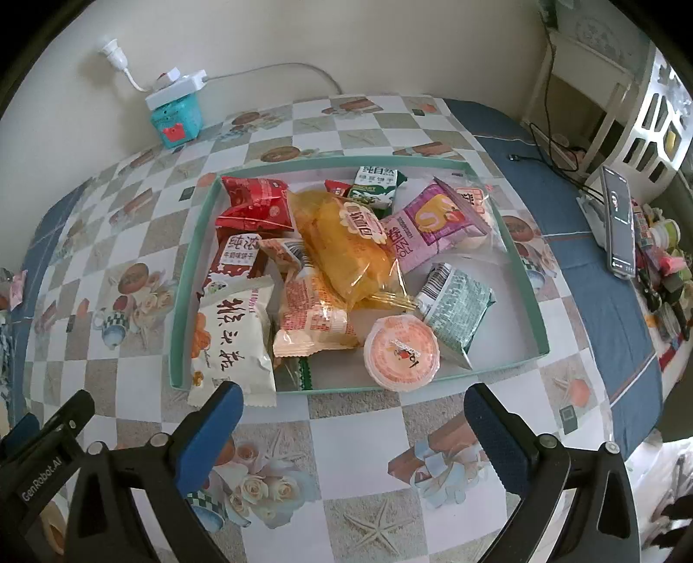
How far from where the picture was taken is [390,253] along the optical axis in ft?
0.54

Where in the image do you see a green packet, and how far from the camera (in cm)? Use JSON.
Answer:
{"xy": [455, 303], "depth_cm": 18.3}

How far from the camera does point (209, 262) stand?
230mm

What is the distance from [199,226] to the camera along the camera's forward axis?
0.724ft

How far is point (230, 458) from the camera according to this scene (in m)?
0.16

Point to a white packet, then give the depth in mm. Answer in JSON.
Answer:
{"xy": [234, 341], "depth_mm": 156}

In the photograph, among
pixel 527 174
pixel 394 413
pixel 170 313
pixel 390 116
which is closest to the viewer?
pixel 394 413

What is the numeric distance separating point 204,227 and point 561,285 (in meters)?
0.38

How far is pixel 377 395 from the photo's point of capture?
186 millimetres

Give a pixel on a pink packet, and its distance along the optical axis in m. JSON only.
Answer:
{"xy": [438, 221], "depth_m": 0.178}

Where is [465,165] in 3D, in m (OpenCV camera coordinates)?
(0.135, -0.165, 0.264)

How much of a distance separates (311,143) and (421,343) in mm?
307

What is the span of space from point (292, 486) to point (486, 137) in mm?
537

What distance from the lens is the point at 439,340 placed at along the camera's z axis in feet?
0.58

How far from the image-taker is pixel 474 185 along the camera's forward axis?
209mm

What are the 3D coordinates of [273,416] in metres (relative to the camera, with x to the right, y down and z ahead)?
(-0.057, 0.082, 0.178)

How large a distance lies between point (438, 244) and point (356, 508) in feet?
0.65

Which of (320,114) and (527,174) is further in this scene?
(320,114)

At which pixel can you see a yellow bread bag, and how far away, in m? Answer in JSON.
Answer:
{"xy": [346, 247], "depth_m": 0.161}

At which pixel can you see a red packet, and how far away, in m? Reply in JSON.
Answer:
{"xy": [256, 203], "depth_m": 0.213}

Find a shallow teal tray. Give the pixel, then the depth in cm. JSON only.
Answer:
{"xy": [530, 303], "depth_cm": 19.2}

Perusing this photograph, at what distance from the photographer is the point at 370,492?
0.497 feet

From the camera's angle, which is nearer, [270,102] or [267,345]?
[267,345]
